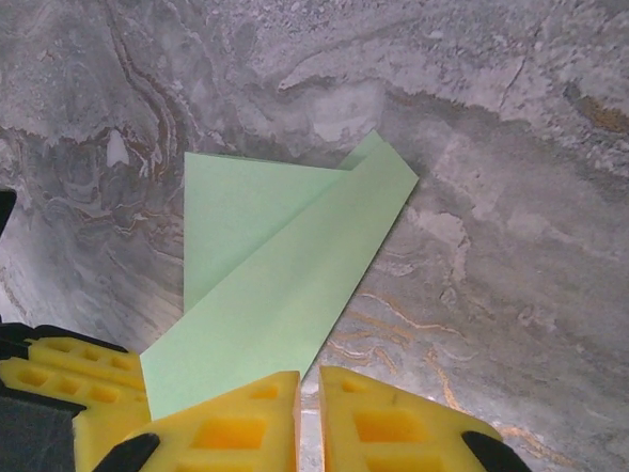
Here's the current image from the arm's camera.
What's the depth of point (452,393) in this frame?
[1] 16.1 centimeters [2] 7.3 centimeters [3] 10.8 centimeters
[3]
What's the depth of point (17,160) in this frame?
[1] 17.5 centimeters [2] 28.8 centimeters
[2]
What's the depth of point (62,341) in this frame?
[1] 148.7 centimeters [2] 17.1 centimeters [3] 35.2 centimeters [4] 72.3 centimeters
[2]
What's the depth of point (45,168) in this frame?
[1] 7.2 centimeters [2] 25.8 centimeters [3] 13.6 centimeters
[2]
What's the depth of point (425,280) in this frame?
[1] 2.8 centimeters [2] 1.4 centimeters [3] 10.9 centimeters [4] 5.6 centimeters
[3]
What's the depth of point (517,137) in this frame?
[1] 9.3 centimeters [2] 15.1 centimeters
[1]
